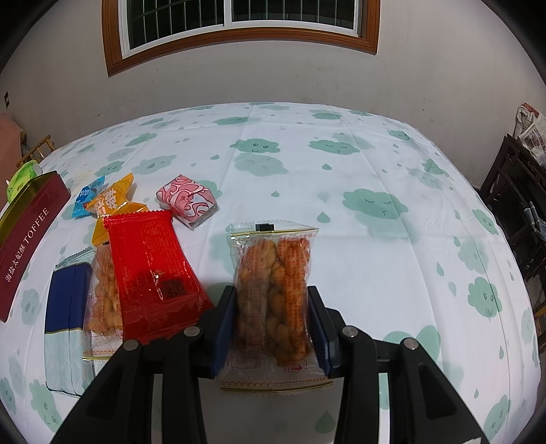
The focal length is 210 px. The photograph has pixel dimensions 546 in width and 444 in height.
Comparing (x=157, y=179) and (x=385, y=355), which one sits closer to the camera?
(x=385, y=355)

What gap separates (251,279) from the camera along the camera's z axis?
108mm

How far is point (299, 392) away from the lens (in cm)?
9.0

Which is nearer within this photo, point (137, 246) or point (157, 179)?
point (137, 246)

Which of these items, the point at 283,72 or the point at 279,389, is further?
the point at 283,72

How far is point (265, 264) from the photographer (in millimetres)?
113

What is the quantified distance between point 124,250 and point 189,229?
0.059 metres

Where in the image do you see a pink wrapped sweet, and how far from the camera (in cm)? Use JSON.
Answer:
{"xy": [188, 201], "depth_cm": 15.4}

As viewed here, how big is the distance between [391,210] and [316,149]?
5.16 inches

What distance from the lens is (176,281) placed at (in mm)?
118

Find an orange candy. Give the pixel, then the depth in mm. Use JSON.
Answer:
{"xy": [112, 204], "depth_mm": 149}

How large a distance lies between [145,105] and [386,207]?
135.7cm

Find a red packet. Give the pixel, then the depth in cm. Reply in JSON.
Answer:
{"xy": [153, 273], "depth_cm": 11.6}

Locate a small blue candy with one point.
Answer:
[86, 196]

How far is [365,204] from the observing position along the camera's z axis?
186 mm

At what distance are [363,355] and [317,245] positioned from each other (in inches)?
3.95

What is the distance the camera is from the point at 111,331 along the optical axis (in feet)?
0.305

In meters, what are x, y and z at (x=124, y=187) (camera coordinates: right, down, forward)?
(-0.147, -0.050, 0.173)

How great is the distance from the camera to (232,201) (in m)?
0.187

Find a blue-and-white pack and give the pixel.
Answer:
(66, 325)

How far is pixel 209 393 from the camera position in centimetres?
8.8

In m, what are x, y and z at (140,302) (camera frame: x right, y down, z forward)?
(-0.074, 0.038, 0.100)
